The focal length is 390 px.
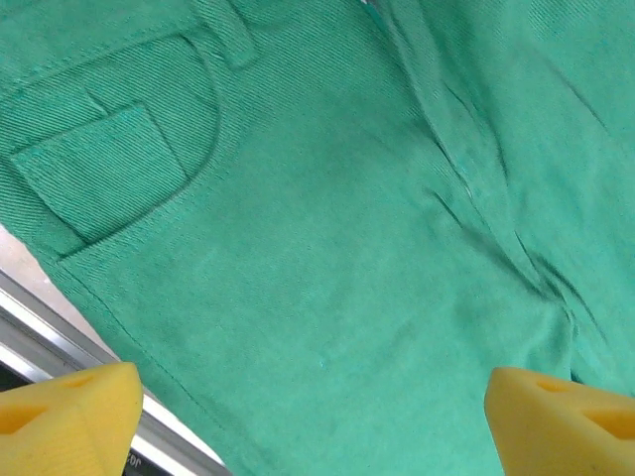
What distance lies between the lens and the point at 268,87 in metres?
0.178

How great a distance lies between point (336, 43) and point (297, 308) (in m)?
0.136

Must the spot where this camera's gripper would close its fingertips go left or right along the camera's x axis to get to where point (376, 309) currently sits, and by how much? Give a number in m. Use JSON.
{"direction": "right", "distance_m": 0.038}

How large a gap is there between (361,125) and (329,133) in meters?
0.016

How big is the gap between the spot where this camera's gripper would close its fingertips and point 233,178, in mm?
120

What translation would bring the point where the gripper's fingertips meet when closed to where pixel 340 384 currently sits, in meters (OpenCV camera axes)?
(0.018, 0.054, 0.147)

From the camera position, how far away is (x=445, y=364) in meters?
0.252

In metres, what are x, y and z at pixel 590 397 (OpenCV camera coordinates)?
(0.054, 0.030, 0.074)

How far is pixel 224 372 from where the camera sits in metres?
0.219

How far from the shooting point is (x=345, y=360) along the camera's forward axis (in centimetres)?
23.6

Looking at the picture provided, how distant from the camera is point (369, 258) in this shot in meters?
0.218

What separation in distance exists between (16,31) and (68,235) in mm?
82

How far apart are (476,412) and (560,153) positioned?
0.588ft

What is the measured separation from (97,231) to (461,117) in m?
0.187

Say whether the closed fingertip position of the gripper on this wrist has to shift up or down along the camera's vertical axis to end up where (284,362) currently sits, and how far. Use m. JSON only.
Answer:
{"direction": "down", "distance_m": 0.036}

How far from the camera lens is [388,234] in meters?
0.215

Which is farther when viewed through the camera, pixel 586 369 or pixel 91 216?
pixel 586 369

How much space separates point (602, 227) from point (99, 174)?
0.916 feet

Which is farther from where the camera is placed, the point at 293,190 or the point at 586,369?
the point at 586,369

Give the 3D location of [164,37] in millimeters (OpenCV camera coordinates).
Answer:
(-62, -86, 163)

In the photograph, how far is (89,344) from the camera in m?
0.210

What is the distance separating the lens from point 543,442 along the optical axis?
73mm

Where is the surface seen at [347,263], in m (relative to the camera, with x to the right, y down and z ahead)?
(0.020, 0.012, 0.216)

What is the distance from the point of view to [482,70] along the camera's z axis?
0.626 feet
